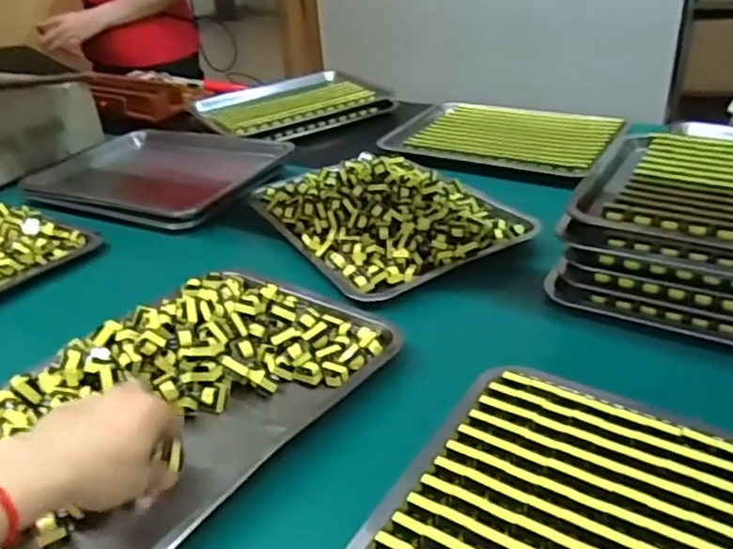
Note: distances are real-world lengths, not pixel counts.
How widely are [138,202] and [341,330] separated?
2.105ft

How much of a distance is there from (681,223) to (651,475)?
0.845 feet

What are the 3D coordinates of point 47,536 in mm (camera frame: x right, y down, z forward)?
(-227, 186, 449)

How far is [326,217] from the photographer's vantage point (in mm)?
834

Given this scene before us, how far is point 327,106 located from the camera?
1.268 metres

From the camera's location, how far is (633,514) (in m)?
0.434

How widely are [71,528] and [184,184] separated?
76.4 cm

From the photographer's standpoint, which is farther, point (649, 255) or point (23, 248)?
point (23, 248)

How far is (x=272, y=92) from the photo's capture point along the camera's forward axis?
1.437 meters

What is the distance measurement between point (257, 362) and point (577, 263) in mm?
358

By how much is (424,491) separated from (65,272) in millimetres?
622

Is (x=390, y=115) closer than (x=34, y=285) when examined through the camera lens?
No

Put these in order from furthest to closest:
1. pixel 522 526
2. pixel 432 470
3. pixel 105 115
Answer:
pixel 105 115 > pixel 432 470 > pixel 522 526

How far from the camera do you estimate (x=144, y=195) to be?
112.8 centimetres

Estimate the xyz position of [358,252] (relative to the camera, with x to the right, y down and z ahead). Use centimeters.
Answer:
(-1.0, -2.7, 75.9)

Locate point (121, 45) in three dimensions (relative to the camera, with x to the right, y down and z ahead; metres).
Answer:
(-0.687, -0.642, 1.769)

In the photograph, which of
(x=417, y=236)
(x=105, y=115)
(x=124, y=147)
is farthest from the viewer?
(x=105, y=115)

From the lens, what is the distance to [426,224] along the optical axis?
0.787 metres

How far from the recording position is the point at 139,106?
1371 mm

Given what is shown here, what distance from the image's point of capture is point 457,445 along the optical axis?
1.641 feet

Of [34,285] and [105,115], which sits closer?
[34,285]

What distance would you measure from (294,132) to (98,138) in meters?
0.392

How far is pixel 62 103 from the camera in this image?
1210 millimetres
